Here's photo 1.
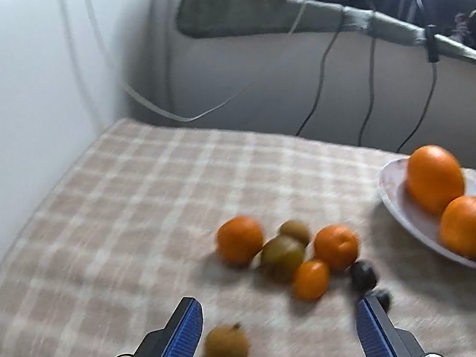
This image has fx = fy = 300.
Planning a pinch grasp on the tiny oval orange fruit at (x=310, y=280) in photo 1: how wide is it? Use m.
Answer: I'd say 0.026 metres.
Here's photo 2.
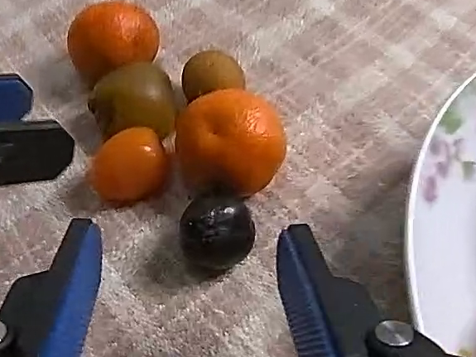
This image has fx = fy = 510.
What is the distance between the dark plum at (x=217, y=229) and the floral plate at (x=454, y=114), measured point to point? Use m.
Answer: Close to 0.086 metres.
